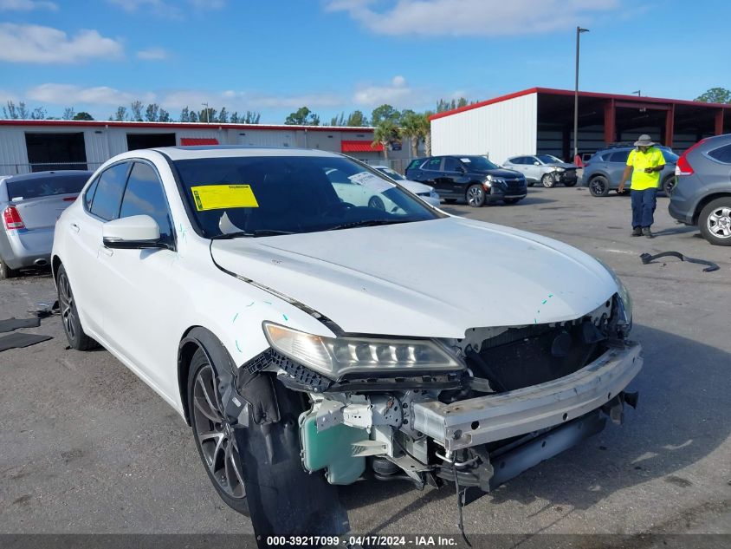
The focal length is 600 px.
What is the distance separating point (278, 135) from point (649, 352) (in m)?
38.8

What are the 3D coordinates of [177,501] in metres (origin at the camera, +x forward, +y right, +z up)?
(2.83, -0.89, -1.08)

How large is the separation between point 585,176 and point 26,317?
1800cm

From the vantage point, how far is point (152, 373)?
3.31 meters

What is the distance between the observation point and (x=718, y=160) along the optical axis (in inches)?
368

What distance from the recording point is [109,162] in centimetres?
451

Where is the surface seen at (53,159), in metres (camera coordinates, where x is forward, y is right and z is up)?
(42.92, -22.47, 8.29)

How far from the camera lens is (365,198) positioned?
153 inches

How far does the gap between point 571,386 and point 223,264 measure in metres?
1.60

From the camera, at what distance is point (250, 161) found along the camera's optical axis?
12.3 ft

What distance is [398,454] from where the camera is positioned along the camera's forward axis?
225 centimetres

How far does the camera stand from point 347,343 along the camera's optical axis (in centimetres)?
217

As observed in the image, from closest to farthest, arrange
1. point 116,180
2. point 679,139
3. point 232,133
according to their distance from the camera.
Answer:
point 116,180, point 232,133, point 679,139

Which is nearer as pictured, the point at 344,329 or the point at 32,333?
the point at 344,329

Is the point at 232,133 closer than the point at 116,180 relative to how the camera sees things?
No

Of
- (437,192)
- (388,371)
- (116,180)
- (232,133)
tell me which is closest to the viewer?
(388,371)

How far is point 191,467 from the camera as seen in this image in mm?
3153

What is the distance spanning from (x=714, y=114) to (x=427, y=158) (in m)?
33.4

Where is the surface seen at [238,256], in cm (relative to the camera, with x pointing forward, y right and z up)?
(278, -59, 8)

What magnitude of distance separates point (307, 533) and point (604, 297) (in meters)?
1.66

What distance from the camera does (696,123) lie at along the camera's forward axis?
47980 mm

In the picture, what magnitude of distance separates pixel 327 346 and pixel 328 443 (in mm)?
366

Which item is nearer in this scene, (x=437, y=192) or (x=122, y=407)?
(x=122, y=407)
